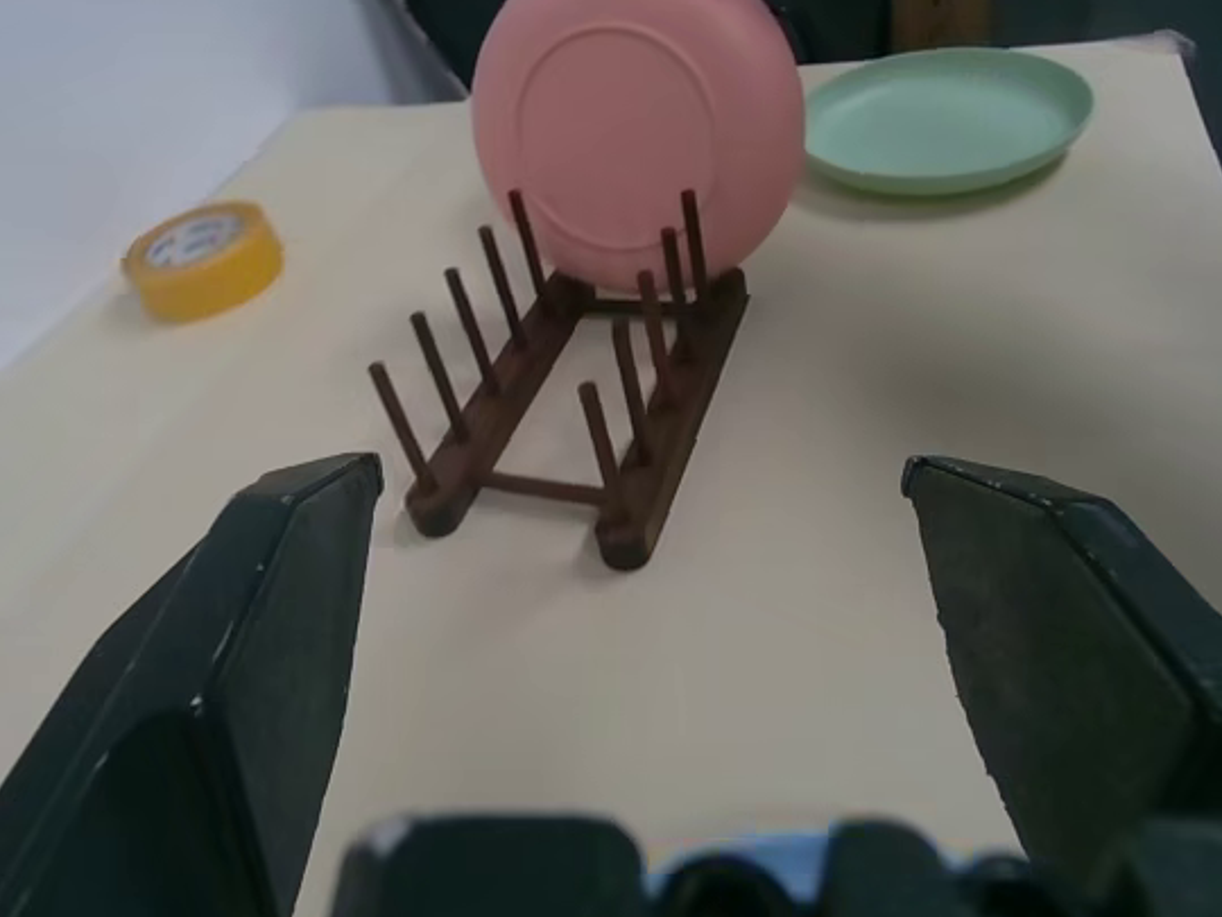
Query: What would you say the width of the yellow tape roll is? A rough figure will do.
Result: 4 in
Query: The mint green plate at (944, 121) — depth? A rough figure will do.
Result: 24 in
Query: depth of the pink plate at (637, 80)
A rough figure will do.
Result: 18 in
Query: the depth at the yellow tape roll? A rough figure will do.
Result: 24 in
